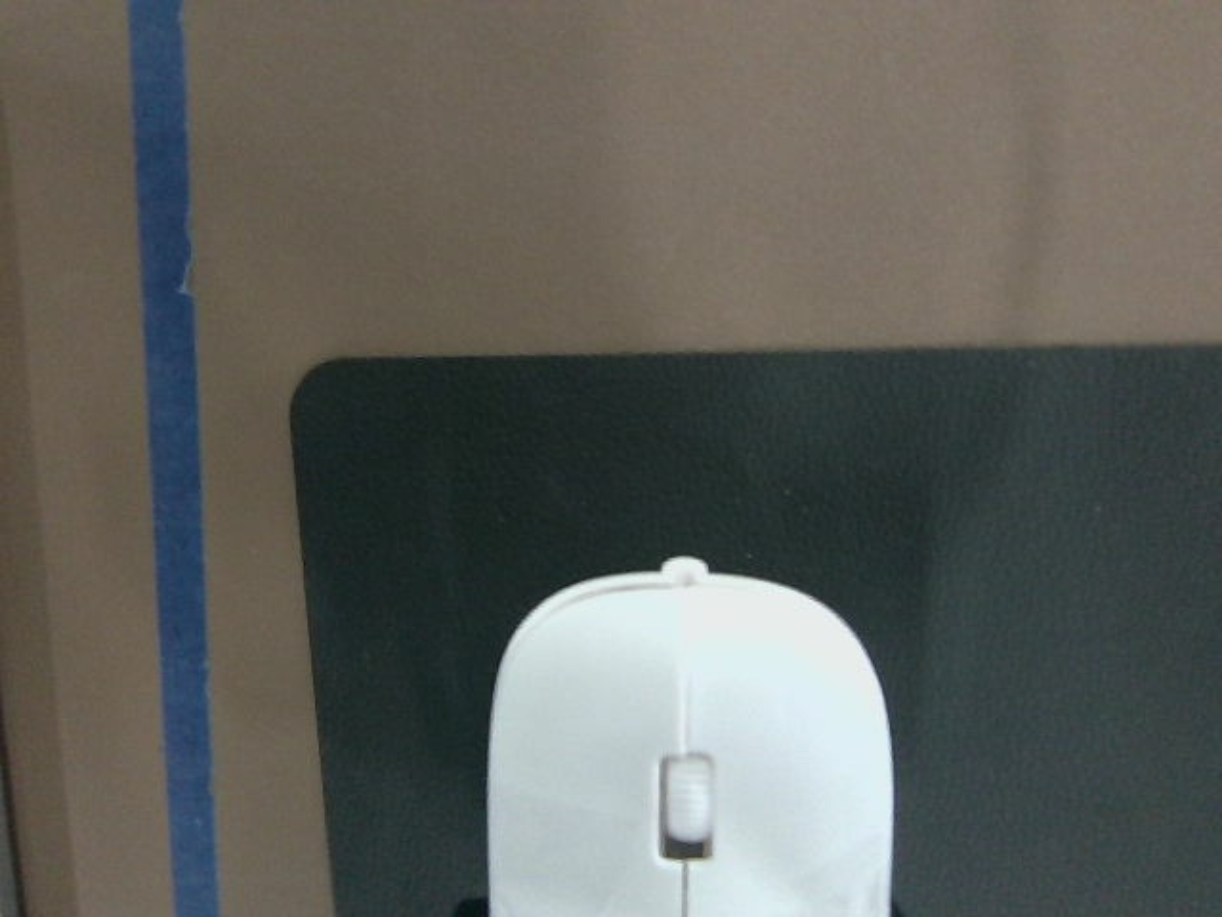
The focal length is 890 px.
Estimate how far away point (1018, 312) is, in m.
0.15
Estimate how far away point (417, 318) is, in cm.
15.8
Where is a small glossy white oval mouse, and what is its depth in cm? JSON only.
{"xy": [690, 746], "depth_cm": 12.0}
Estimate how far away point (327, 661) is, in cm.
17.1
